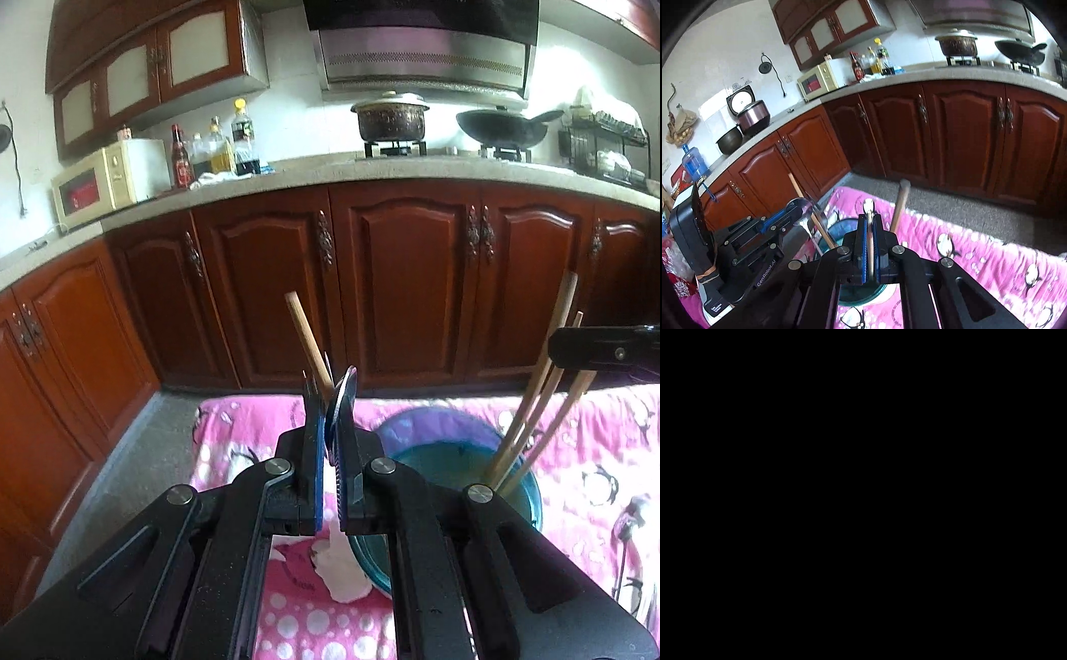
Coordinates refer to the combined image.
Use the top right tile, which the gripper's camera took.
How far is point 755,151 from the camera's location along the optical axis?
0.809 meters

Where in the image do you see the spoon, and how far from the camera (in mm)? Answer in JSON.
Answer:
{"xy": [804, 210], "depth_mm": 188}

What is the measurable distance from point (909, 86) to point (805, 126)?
0.774 metres

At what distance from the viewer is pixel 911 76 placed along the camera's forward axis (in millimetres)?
596

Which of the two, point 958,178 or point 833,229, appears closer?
point 833,229

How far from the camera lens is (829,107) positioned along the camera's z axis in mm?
1089

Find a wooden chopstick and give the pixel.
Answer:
(869, 207)

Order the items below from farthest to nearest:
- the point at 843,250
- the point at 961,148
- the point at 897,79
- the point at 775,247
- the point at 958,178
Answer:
1. the point at 958,178
2. the point at 961,148
3. the point at 897,79
4. the point at 775,247
5. the point at 843,250

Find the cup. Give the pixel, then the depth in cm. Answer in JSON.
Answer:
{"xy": [836, 233], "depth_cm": 22.1}

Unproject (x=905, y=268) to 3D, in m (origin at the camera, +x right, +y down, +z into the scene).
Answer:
(0.019, 0.041, 0.063)

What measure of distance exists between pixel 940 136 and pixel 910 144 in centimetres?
21.1

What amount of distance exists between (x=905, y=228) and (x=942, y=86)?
63.6 cm

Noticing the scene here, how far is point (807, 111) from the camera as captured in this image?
3.390ft

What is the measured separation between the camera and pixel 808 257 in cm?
34.1

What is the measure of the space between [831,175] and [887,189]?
0.499 m

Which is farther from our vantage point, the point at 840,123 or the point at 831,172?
the point at 831,172

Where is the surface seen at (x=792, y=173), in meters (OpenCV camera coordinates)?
(-0.537, -0.047, 1.055)

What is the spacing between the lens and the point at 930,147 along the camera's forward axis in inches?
32.48

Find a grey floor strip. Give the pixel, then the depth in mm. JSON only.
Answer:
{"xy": [940, 197], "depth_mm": 1007}

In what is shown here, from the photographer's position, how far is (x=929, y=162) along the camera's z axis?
35.56 inches

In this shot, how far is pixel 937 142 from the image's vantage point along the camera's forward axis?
2.540 feet
